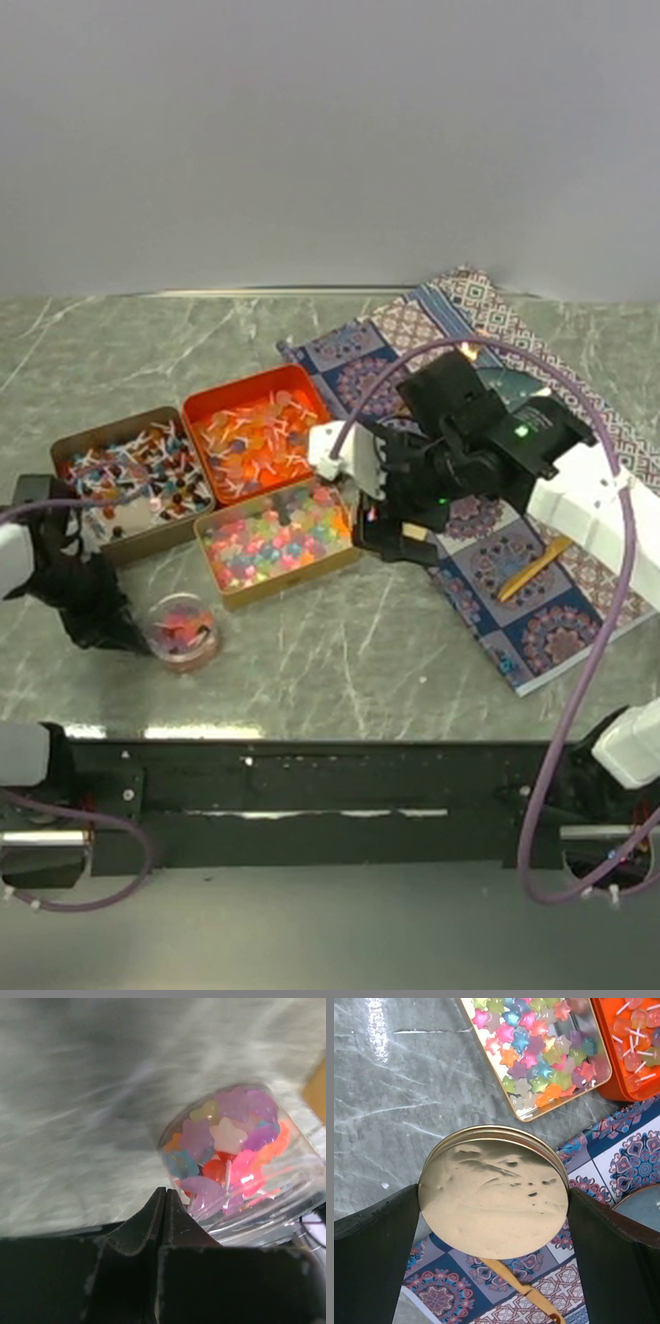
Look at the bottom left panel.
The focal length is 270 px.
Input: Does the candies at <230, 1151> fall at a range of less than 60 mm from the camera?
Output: Nope
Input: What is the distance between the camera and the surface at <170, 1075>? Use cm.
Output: 11.7 cm
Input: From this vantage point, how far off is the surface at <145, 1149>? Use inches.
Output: 6.2 in
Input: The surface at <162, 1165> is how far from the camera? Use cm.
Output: 18.2 cm
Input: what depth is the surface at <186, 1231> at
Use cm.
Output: 8.5 cm
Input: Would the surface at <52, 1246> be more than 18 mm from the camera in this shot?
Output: Yep
